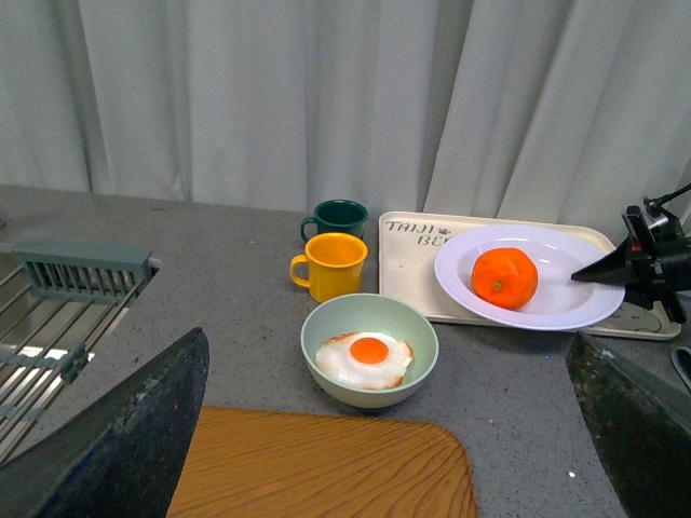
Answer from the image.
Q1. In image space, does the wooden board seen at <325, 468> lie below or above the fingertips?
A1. below

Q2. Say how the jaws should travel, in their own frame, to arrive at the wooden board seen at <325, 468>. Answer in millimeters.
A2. left 26 millimetres, then down 253 millimetres, then forward 142 millimetres

